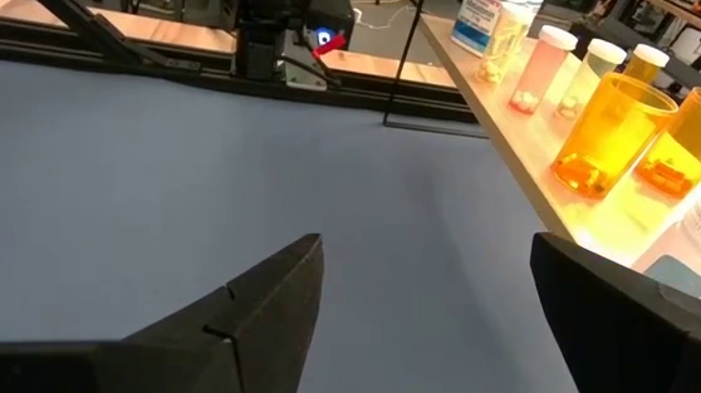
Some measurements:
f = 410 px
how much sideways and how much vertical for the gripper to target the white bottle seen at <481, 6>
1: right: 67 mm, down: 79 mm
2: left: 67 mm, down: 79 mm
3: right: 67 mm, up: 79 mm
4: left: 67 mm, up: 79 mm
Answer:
3
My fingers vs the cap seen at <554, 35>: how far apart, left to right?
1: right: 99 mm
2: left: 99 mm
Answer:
1
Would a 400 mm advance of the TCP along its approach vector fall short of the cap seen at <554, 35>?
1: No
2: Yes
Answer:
1
